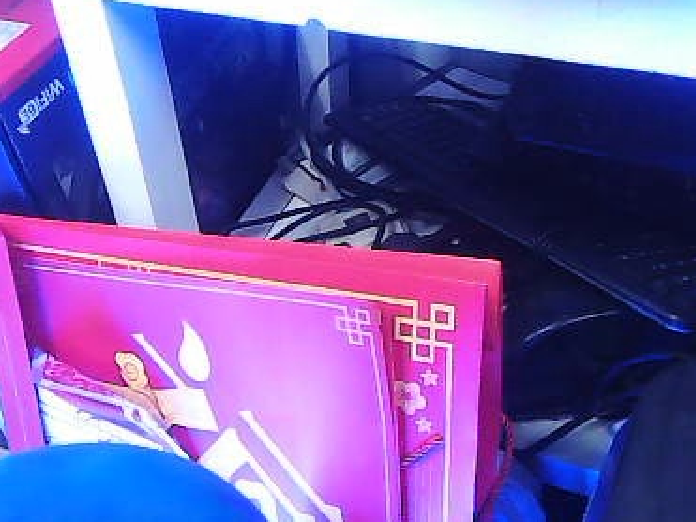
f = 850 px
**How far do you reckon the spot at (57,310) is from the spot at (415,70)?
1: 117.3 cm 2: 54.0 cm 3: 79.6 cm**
2

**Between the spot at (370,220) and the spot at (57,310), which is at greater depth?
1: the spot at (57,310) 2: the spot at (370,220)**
2

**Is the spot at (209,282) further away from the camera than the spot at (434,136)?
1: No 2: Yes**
1

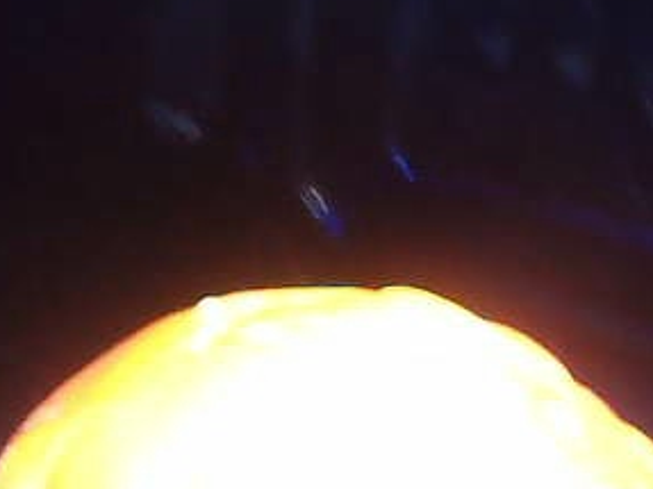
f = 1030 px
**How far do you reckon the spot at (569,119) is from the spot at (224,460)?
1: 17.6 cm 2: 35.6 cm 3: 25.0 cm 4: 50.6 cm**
3

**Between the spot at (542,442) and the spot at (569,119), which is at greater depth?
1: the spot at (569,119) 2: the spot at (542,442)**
1

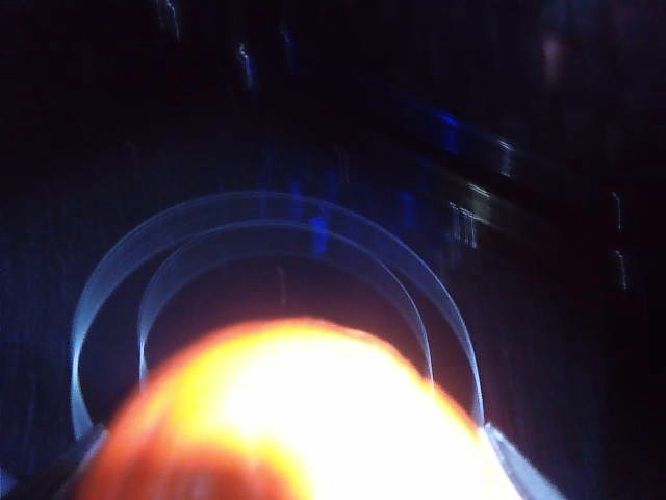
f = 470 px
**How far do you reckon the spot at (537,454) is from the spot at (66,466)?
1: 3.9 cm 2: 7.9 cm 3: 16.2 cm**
3

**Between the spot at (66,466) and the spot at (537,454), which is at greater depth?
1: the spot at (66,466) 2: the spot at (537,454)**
2

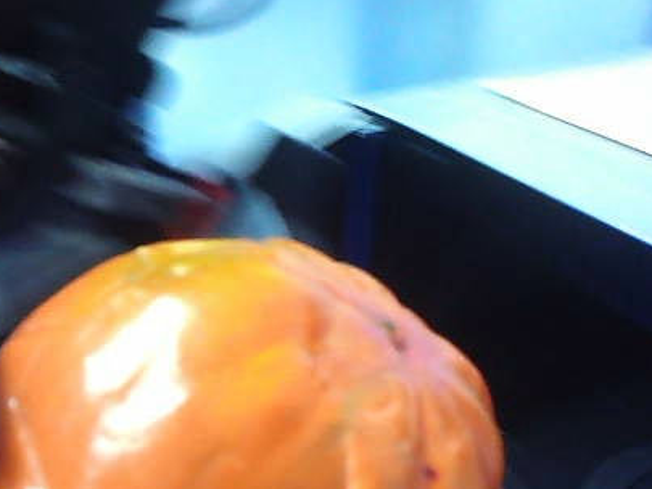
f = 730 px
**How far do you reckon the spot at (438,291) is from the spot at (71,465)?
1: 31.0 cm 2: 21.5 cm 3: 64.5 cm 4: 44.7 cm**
1

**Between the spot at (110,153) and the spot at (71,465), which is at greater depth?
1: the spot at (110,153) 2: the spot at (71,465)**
1

